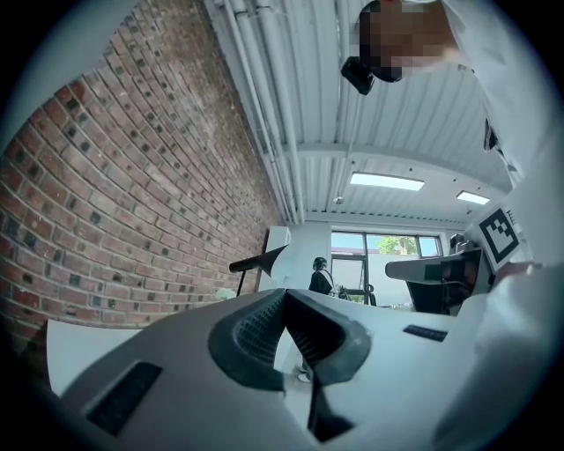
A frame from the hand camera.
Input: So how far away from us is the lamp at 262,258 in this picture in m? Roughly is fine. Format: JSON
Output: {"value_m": 0.4}
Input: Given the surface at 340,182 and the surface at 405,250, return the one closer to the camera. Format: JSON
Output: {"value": "surface at 340,182"}
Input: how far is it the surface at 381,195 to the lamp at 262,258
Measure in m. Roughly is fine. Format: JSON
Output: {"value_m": 2.9}
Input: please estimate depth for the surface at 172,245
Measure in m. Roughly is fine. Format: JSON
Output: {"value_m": 0.6}
